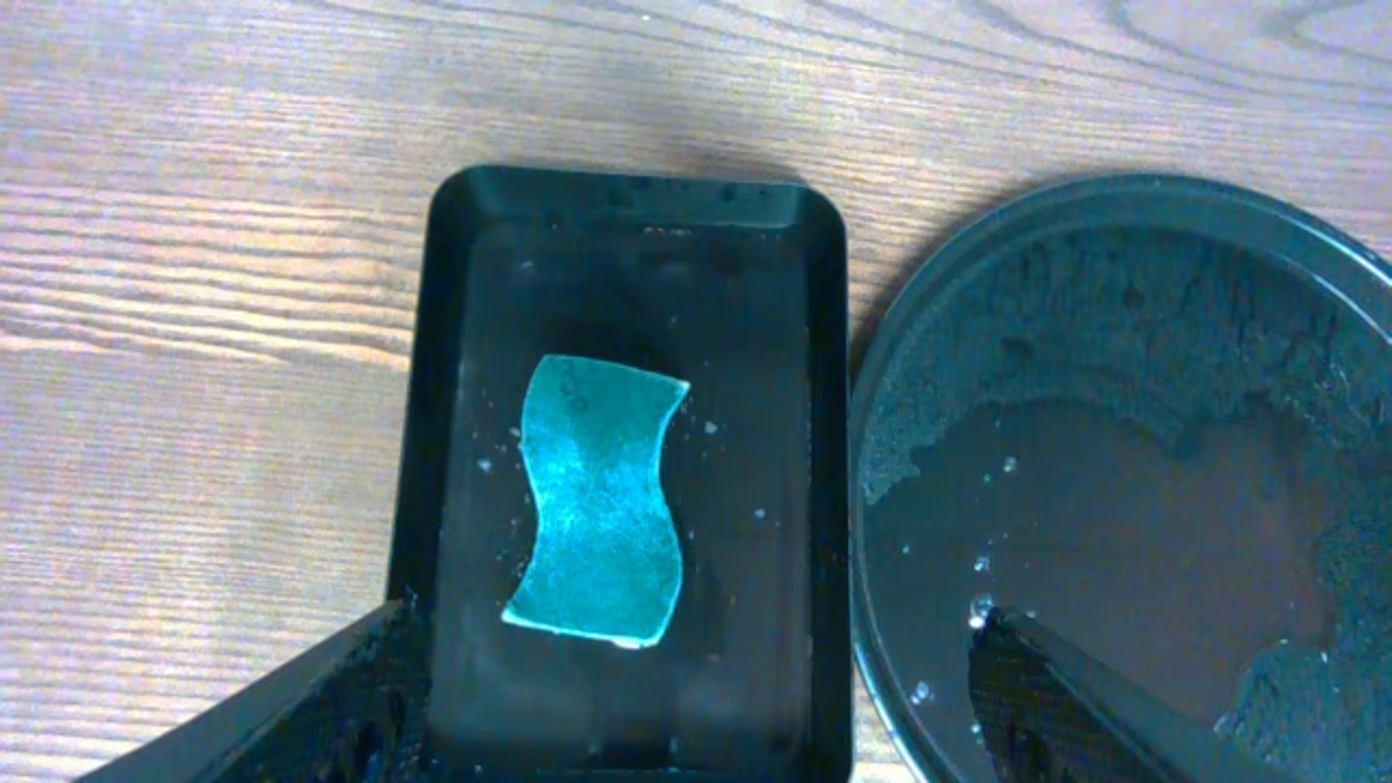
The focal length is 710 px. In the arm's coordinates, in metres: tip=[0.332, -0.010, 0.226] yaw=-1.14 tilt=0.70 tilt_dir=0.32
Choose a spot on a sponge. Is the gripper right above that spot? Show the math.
Sponge: at (599, 501)
Spot straight below the gripper: (649, 590)
Gap right in the picture ≈ -0.022 m
Gap up in the picture ≈ 0.036 m
Picture right, in the arm's axes = (cos(yaw), sin(yaw)) = (cos(-1.14), sin(-1.14)) = (0.418, -0.909)
Picture up, in the arm's axes = (-sin(yaw), cos(yaw)) = (0.909, 0.418)
Move = gap right * picture right + gap up * picture up = -0.022 * (0.418, -0.909) + 0.036 * (0.909, 0.418) = (0.024, 0.035) m
Target = tip + move = (0.332, -0.010) + (0.024, 0.035) = (0.356, 0.025) m
Length of the move = sqrt(0.024^2 + 0.035^2) = 0.042 m
Lined up (within 0.02 m)? 0.042 >= 0.02, so no
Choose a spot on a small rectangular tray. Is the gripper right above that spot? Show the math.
Small rectangular tray: at (631, 240)
Spot straight below the gripper: (649, 590)
Gap right in the picture ≈ -0.012 m
Gap up in the picture ≈ 0.167 m
Picture right, in the arm's axes = (cos(yaw), sin(yaw)) = (cos(-1.14), sin(-1.14)) = (0.418, -0.909)
Picture up, in the arm's axes = (-sin(yaw), cos(yaw)) = (0.909, 0.418)
Move = gap right * picture right + gap up * picture up = -0.012 * (0.418, -0.909) + 0.167 * (0.909, 0.418) = (0.147, 0.081) m
Target = tip + move = (0.332, -0.010) + (0.147, 0.081) = (0.479, 0.071) m
Length of the move = sqrt(0.147^2 + 0.081^2) = 0.168 m
Lined up (within 0.02 m)? 0.168 >= 0.02, so no
